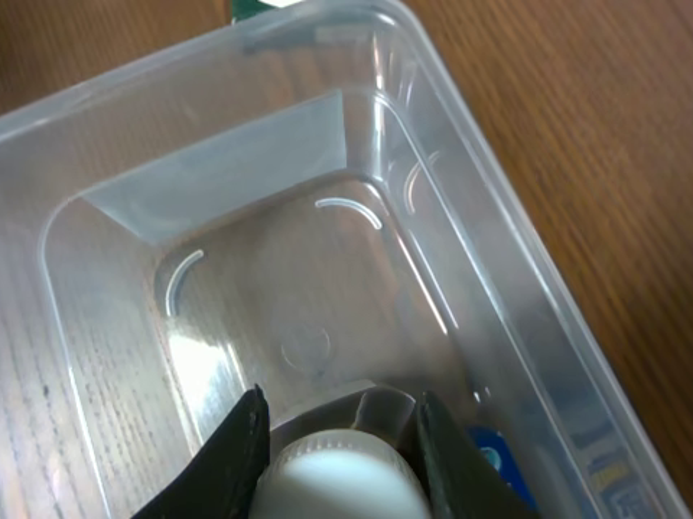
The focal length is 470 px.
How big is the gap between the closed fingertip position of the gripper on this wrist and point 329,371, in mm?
102

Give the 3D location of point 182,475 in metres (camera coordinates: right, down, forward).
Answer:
(-0.022, 0.029, 0.062)

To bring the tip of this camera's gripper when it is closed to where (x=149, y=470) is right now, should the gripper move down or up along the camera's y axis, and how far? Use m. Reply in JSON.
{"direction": "down", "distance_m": 0.052}

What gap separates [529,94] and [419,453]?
7.61 inches

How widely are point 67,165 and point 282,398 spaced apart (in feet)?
0.388

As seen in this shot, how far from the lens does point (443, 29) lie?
23.1 centimetres

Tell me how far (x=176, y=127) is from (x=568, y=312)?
0.372ft

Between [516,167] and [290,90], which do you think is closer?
[290,90]

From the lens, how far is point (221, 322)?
0.201 meters

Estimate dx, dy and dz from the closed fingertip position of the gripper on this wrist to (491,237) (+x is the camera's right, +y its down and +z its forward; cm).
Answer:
(3.6, -4.0, 1.9)

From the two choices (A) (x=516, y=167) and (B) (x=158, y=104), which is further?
(A) (x=516, y=167)

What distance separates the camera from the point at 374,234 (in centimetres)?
20.8

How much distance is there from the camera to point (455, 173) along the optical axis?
0.387ft

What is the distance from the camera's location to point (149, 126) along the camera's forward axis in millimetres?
128

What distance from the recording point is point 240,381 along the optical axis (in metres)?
0.196

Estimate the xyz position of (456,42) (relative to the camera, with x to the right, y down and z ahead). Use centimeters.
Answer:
(5.4, -10.7, 22.9)

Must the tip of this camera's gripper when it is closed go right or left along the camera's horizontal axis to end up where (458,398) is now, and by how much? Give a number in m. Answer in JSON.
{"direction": "right", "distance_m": 0.046}

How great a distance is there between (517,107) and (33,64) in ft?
0.786

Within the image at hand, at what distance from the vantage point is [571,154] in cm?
21.5

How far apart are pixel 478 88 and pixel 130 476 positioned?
23.0cm

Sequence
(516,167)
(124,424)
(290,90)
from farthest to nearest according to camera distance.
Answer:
1. (516,167)
2. (124,424)
3. (290,90)

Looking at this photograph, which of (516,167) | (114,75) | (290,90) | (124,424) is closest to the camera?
(114,75)

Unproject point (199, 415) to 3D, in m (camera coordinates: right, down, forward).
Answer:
(-0.061, 0.065, 0.193)

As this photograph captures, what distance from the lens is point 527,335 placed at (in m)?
0.117

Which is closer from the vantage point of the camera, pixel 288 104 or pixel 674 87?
pixel 288 104

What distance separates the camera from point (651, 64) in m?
0.224

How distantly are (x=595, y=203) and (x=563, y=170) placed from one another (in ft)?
0.067
